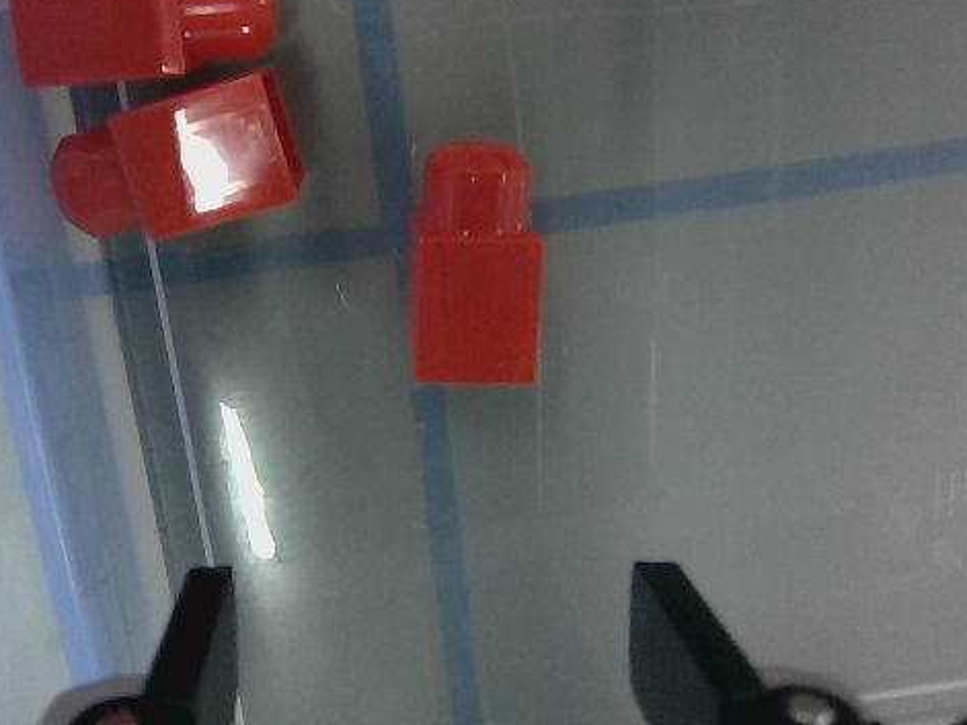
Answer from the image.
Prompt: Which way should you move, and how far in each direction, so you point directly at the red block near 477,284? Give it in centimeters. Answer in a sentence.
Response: Before approaching the red block near 477,284, the arm must first move 1.6 cm to the right and 4.6 cm up.

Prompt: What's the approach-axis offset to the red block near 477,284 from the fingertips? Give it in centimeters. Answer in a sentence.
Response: The forward offset of the red block near 477,284 from the gripper's fingertips along the approach axis is 7.3 cm.

